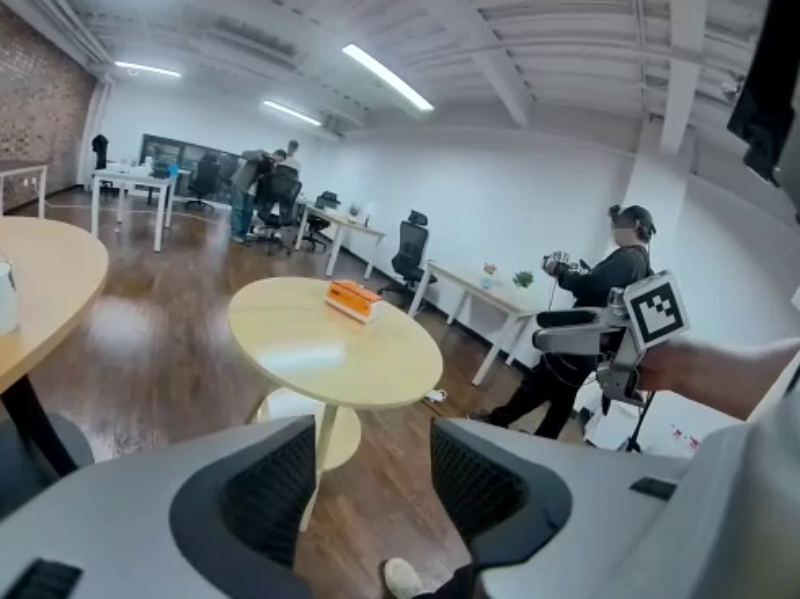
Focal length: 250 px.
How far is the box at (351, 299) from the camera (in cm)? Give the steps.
True size ≈ 14.9 cm
Opposite edges: (328, 286), (371, 310)
Apparent size = √((371 − 328)² + (310 − 286)²) = 49 px
Distance from the camera = focal length × true size ÷ apparent size = 250 × 14.9 ÷ 49 = 76.0 cm
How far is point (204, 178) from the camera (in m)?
4.48
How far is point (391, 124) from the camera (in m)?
4.02
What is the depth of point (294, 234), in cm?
487.0
